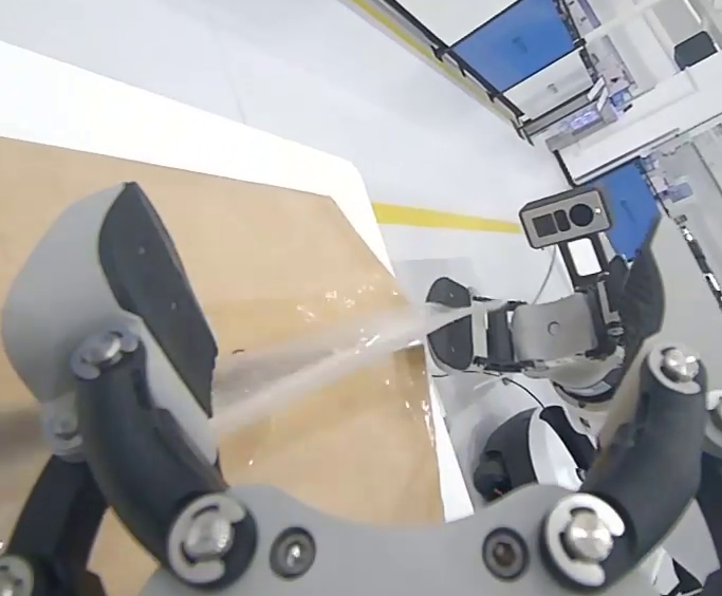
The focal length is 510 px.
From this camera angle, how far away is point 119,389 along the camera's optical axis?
80mm

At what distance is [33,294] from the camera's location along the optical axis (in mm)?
88

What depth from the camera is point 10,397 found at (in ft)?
0.587

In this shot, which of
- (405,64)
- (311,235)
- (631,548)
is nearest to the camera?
(631,548)

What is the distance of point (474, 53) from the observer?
3.556 m

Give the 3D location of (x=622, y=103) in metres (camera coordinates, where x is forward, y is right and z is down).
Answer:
(4.715, 2.671, -1.959)

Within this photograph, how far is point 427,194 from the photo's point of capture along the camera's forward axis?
2.564m

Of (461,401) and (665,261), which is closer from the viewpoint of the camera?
(665,261)

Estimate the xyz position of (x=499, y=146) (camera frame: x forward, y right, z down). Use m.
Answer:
(3.948, 1.138, -1.230)

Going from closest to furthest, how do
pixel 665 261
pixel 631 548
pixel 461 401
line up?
1. pixel 631 548
2. pixel 665 261
3. pixel 461 401

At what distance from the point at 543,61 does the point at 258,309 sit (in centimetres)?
443.6

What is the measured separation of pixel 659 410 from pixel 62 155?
0.242 metres

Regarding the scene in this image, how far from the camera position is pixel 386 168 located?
2.305 m

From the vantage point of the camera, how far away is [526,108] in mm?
4667

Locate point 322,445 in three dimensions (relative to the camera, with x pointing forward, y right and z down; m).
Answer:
(0.296, -0.020, 0.079)

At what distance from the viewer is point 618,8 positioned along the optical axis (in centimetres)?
474.5

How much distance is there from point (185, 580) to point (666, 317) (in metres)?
0.084

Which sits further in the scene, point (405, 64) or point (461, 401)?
point (405, 64)

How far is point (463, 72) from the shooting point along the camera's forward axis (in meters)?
3.797

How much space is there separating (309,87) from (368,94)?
0.508 meters

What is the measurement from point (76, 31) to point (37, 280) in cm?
146.4

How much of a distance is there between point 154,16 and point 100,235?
5.538 feet

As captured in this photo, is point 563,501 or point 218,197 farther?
point 218,197
